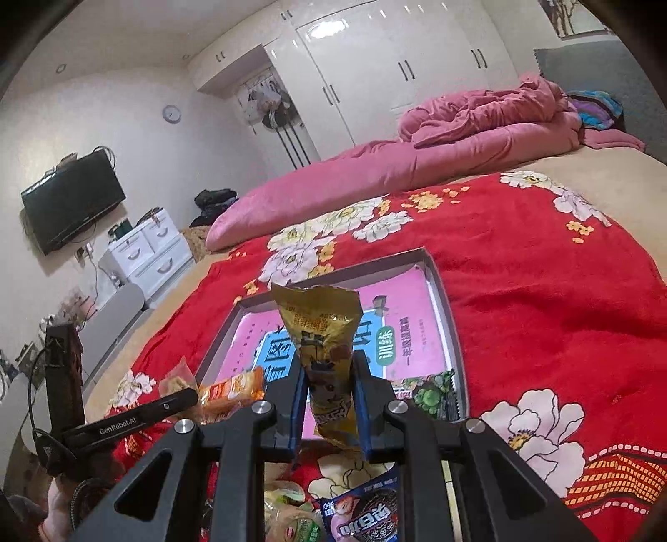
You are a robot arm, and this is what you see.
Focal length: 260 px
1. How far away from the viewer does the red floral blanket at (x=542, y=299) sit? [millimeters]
Approximately 187 millimeters.
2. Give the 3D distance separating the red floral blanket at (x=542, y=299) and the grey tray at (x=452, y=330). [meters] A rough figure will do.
Approximately 0.10 meters.
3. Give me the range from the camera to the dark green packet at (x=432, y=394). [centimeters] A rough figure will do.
Approximately 16 centimeters.
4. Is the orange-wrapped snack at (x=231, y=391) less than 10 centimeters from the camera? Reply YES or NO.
NO.
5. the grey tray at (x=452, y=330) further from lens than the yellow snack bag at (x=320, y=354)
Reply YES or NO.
YES.
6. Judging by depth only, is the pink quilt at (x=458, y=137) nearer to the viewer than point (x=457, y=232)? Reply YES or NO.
NO.
